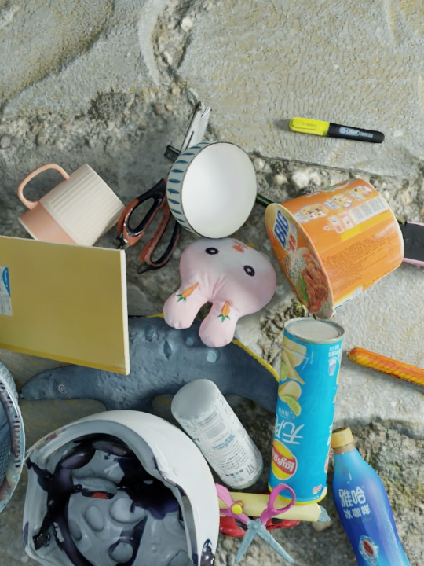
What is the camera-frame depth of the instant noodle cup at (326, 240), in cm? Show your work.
Opposite edges: (269, 204), (330, 317)
Real size across the line of sight: about 15.2 cm
Size in pixels = sqrt((330 - 269)^2 + (317 - 204)^2) = 128 px
Focal length: about 720 px
Distance from the camera = focal length * real size / size in pixels = 720 * 15.2 / 128 = 85.5 cm
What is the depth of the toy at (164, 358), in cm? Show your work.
Opposite edges: (20, 389), (277, 390)
Real size across the line of sight: about 31.2 cm
Size in pixels = sqrt((277 - 20)^2 + (390 - 389)^2) = 257 px
Distance from the camera = focal length * real size / size in pixels = 720 * 31.2 / 257 = 87.4 cm
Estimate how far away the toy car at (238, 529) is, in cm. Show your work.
Opposite edges: (221, 510), (300, 522)
Real size across the line of sight: about 9.8 cm
Size in pixels = sqrt((300 - 221)^2 + (522 - 510)^2) = 80 px
Distance from the camera = focal length * real size / size in pixels = 720 * 9.8 / 80 = 88.2 cm
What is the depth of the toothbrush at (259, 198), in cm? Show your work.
Opposite edges: (165, 148), (273, 202)
Real size across the line of sight: about 15.3 cm
Size in pixels = sqrt((273 - 165)^2 + (202 - 148)^2) = 121 px
Distance from the camera = focal length * real size / size in pixels = 720 * 15.3 / 121 = 91.0 cm
